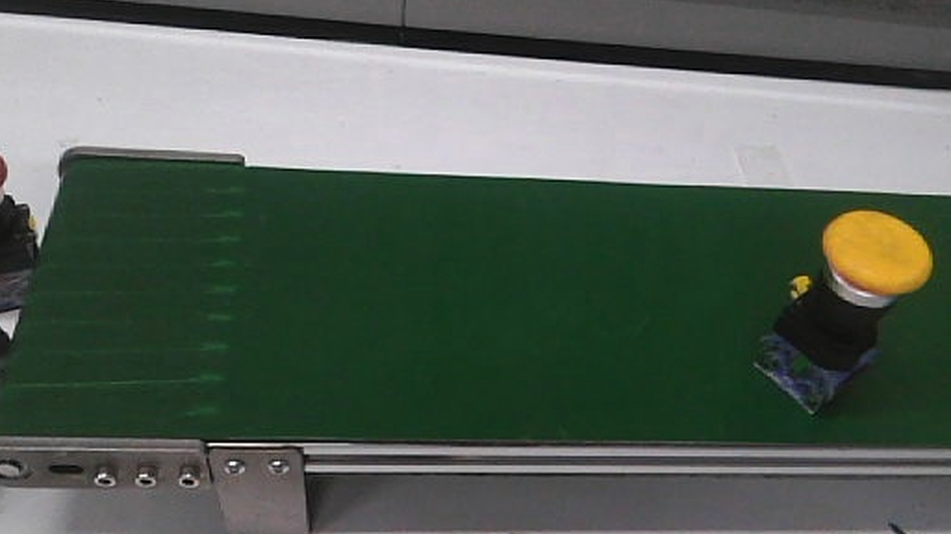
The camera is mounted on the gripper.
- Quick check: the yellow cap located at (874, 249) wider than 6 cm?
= No
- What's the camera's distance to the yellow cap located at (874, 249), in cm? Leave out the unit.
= 32.8
